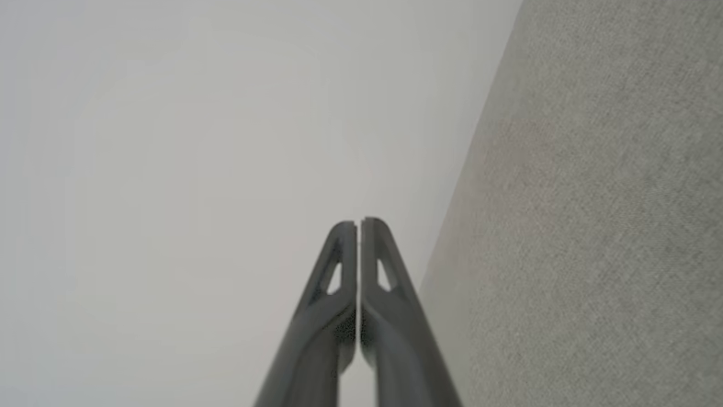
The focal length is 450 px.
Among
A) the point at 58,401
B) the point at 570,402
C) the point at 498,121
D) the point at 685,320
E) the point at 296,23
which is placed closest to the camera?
the point at 685,320

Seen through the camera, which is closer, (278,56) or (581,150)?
(581,150)

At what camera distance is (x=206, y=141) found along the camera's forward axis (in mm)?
539

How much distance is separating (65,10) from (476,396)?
53.1cm

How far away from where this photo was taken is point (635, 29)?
0.677 feet

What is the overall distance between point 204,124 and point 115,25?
14.2 centimetres

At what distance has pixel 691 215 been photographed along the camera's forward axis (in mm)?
169

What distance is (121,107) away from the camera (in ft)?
1.657

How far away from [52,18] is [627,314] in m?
0.561

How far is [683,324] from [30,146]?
0.624m

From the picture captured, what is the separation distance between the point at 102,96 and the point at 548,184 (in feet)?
1.565

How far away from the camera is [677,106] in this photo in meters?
0.178

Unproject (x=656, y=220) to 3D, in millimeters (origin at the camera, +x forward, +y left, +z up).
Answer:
(186, -119, -7)

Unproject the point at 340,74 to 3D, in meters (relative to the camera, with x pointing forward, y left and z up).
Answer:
(0.512, 0.024, 0.149)

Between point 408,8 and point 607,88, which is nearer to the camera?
point 607,88

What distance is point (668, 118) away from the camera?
0.598 ft

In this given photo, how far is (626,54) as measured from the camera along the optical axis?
210 mm

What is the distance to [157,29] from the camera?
0.468m

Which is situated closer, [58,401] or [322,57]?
[322,57]

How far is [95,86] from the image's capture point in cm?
48.9

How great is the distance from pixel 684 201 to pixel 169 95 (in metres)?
0.493

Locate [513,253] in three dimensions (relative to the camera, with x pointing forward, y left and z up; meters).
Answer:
(0.303, -0.098, -0.032)

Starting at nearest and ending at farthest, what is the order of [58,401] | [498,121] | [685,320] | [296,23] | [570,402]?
[685,320], [570,402], [498,121], [296,23], [58,401]
